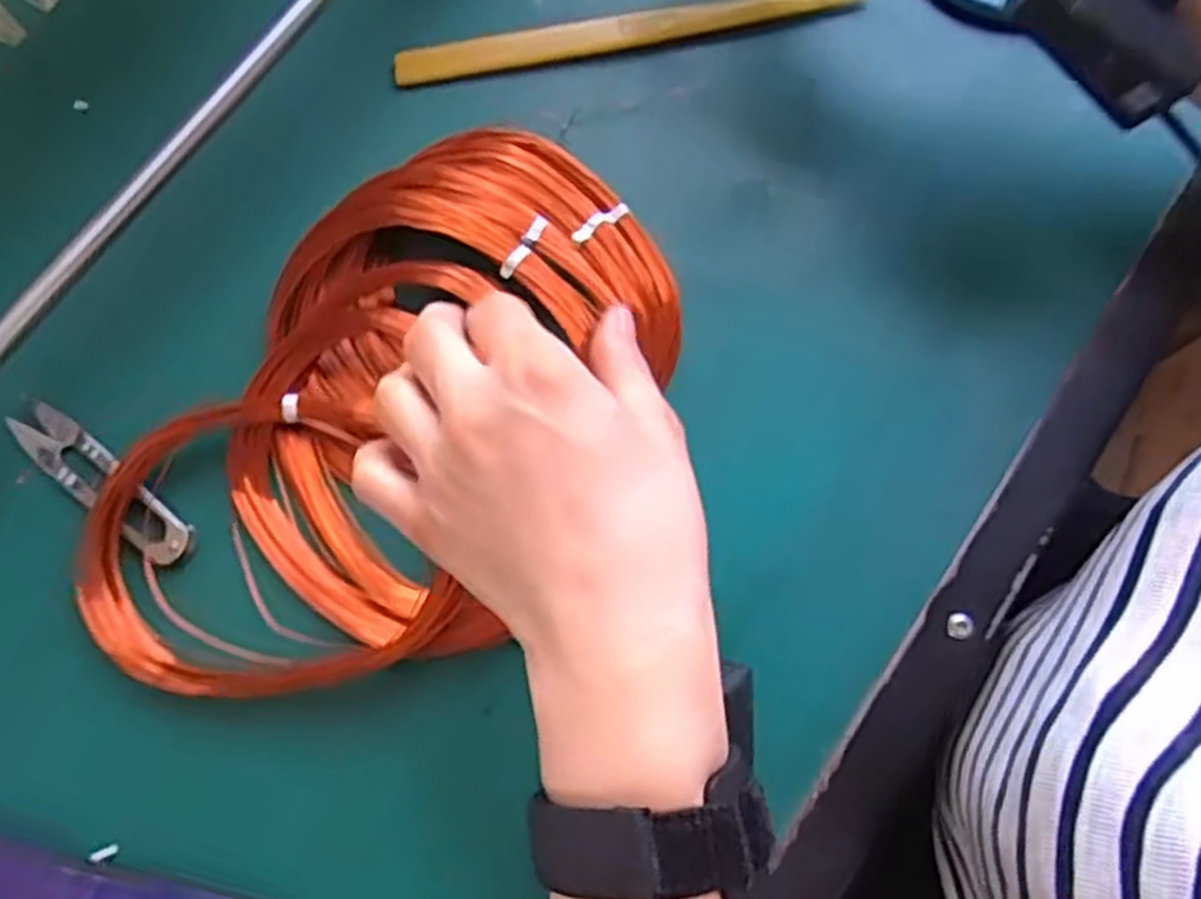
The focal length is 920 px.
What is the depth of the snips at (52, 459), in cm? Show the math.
Edges: (6, 416), (175, 564)
True size ≈ 9.3 cm
Size in the image = √((175 − 6)² + (564 − 416)²) = 225 px
Distance from the camera = focal length × true size / size in the image = 920 × 9.3 / 225 = 38.0 cm
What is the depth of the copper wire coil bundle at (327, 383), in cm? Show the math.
Edges: (601, 177), (179, 695)
True size ≈ 27.7 cm
Size in the image = √((601 − 179)² + (695 − 177)²) = 668 px
Distance from the camera = focal length × true size / size in the image = 920 × 27.7 / 668 = 38.1 cm
